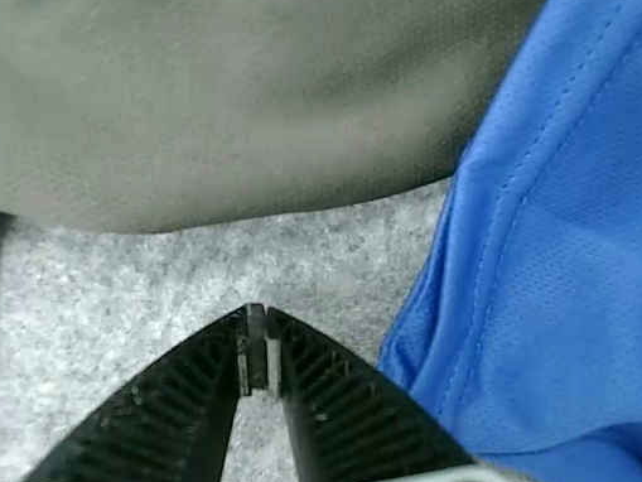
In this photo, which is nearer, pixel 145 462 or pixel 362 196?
pixel 145 462

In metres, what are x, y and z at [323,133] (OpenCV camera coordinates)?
(0.001, -0.024, 0.127)

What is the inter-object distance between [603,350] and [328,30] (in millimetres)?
95

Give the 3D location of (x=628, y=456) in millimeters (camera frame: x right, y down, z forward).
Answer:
(73, 51, 143)

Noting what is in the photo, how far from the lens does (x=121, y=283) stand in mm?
130

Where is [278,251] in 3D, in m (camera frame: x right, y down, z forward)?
(-0.010, 0.002, 0.131)

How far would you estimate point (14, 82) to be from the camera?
0.12 metres

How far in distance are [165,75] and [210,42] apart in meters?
0.01

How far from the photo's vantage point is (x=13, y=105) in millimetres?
121

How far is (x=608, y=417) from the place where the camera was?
5.45 inches

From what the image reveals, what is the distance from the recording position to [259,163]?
12.6 centimetres

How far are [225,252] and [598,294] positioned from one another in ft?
0.28

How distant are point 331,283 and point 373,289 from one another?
0.033 feet

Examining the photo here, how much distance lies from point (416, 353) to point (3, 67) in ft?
0.37

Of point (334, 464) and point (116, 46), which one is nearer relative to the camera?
point (334, 464)

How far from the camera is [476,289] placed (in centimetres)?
13.4

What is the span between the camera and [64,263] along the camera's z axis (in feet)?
0.42

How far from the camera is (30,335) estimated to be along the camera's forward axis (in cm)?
13.1

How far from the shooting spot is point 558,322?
0.14 m

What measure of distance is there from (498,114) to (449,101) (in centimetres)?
1.1
